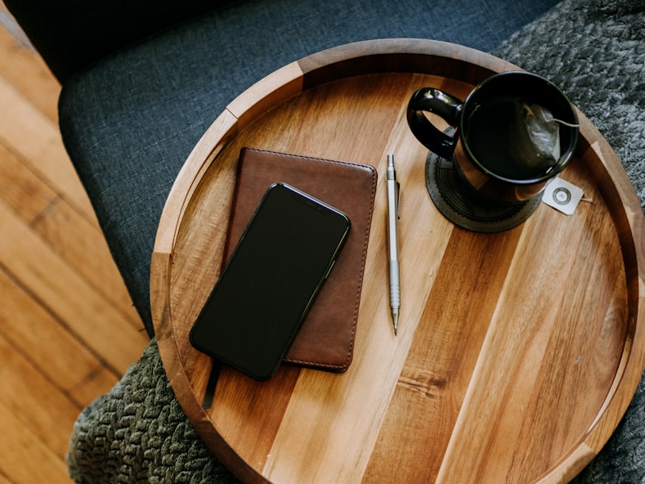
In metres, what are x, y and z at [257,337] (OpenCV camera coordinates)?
(-0.07, 0.10, 0.63)

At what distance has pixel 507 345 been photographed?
0.68 m

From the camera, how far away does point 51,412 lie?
117cm

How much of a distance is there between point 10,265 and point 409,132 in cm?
92

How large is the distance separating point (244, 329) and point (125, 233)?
336 millimetres

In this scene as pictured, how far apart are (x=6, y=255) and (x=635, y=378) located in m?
1.16

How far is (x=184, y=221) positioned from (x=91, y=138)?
0.31 metres

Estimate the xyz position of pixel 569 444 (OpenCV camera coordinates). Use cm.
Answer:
(28, 23, 65)

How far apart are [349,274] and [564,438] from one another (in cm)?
30

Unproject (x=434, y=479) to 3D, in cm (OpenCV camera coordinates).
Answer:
(12, 26, 65)

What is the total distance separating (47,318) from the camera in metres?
1.19

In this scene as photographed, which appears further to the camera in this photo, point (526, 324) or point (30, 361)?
point (30, 361)

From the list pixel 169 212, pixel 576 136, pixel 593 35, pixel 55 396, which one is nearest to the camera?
pixel 576 136

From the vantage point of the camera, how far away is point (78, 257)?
1225 mm

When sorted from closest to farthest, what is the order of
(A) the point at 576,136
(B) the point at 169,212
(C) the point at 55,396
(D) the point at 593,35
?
(A) the point at 576,136 → (B) the point at 169,212 → (D) the point at 593,35 → (C) the point at 55,396

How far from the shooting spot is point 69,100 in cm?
92

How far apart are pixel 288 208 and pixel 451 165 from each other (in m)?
0.20

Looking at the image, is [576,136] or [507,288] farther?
[507,288]

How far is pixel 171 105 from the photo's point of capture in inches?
35.6

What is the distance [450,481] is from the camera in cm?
65

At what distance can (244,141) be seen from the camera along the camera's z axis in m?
0.72

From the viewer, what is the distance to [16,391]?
117 centimetres
